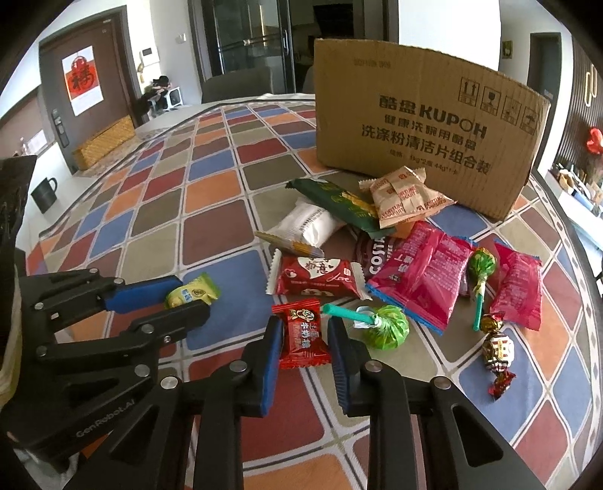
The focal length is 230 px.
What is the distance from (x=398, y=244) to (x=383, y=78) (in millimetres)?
148

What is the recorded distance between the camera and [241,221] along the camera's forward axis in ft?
0.681

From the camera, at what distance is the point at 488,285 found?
0.470ft

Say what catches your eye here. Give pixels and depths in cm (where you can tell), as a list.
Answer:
- cardboard box (426, 121): 16.0 cm
- dark mug (45, 192)
- foil-wrapped sweet (498, 351)
- small red candy packet (303, 334): 11.4 cm
- green lollipop (384, 326): 11.1 cm

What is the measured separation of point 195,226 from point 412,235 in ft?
0.634

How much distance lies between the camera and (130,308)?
4.58 inches

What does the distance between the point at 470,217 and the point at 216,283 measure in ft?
0.817

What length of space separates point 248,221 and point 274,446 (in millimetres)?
178

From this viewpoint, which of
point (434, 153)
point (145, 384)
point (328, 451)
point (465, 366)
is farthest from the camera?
point (434, 153)

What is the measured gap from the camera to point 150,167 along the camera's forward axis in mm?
336

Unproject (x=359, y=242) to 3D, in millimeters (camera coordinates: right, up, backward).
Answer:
(43, 13, -179)

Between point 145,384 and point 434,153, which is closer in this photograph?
point 145,384

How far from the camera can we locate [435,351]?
12.0 cm

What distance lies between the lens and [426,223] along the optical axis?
16.1 centimetres

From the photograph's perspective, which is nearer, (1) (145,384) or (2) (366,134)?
(1) (145,384)

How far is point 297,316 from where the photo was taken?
0.121m

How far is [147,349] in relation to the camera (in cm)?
8.2

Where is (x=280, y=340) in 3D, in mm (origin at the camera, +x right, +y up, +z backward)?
(-12, -38, -104)
